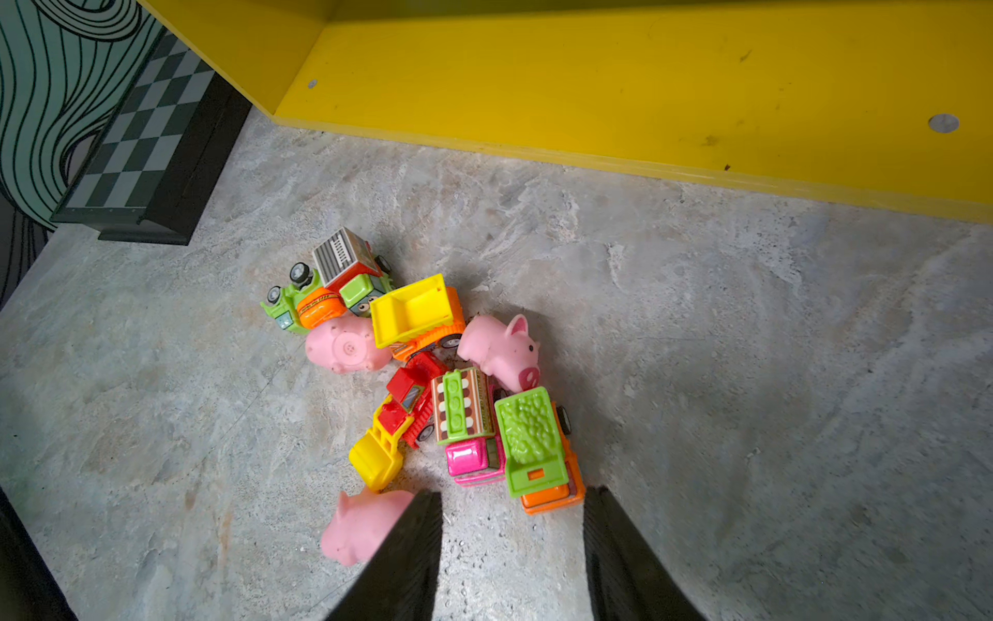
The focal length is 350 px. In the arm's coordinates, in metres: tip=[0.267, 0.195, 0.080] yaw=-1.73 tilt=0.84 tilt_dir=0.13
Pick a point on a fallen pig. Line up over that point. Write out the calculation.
Fallen pig: pixel (357, 525)
Where the gripper would land: (543, 484)
Gap right in the picture ≈ -0.088 m
Gap up in the picture ≈ -0.019 m
Picture right, in the arm's axes = (cos(yaw), sin(yaw)) = (cos(-1.73), sin(-1.73)) = (-0.159, -0.987)
Picture up, in the arm's axes = (-sin(yaw), cos(yaw)) = (0.987, -0.159)
Move = gap right × picture right + gap up × picture up = -0.088 × (-0.159, -0.987) + (-0.019) × (0.987, -0.159) = (-0.005, 0.090) m
Target = tip + move = (0.267, 0.195) + (-0.005, 0.090) = (0.262, 0.285) m
Length of the move = √((-0.005)² + 0.090²) = 0.090 m
Already lined up (within 0.02 m)? 0.090 ≥ 0.02, so no
